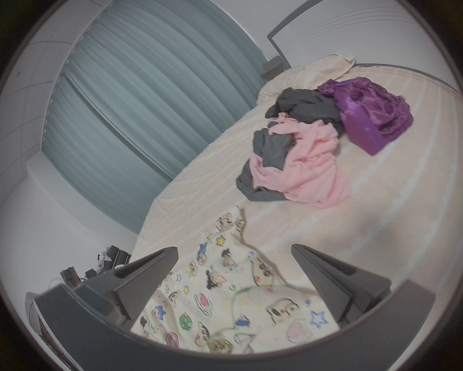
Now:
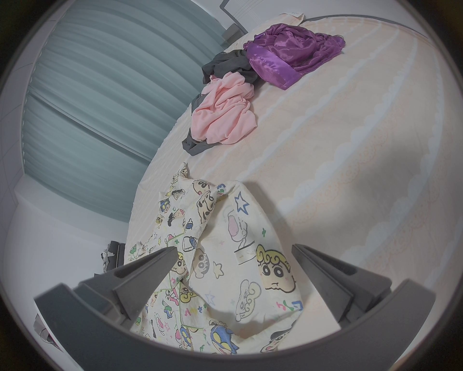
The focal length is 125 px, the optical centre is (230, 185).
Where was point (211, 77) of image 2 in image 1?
[283, 114]
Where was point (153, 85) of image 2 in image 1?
[190, 103]
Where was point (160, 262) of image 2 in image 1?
on the gripper
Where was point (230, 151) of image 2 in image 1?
[321, 218]
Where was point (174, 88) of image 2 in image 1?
[211, 111]
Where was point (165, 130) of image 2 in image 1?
[195, 152]
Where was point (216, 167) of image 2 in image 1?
[301, 233]
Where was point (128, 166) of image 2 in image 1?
[149, 178]
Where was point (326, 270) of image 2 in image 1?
on the gripper
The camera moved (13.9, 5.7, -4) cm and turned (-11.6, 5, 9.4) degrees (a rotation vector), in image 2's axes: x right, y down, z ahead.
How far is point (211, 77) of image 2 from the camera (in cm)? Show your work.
In image 1: (283, 114)
Lens distortion: too large to triangulate
Estimated depth: about 29.4 cm
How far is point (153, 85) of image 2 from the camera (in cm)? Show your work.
In image 1: (190, 103)
Lens distortion: too large to triangulate
Estimated depth: about 90.8 cm
